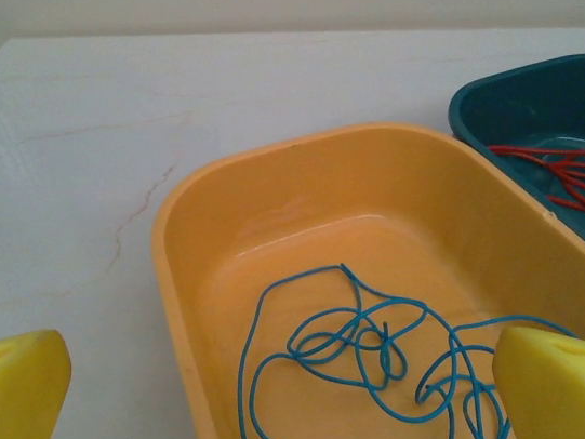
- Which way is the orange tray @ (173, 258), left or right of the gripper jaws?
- left
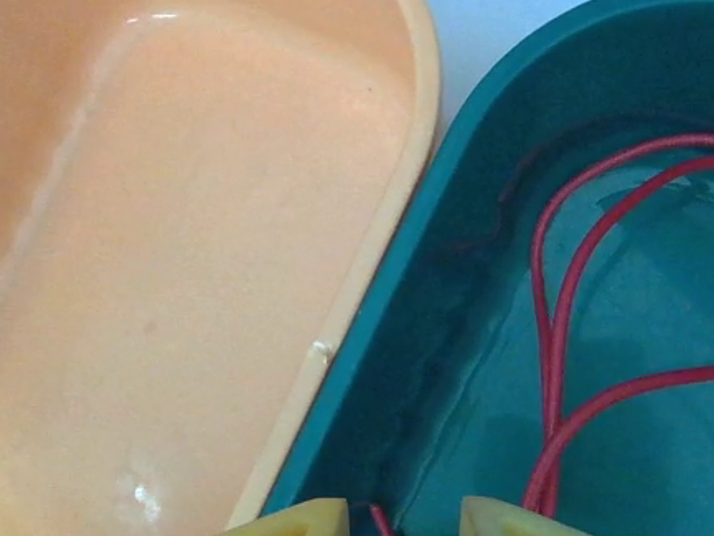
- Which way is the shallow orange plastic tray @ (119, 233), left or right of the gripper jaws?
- left
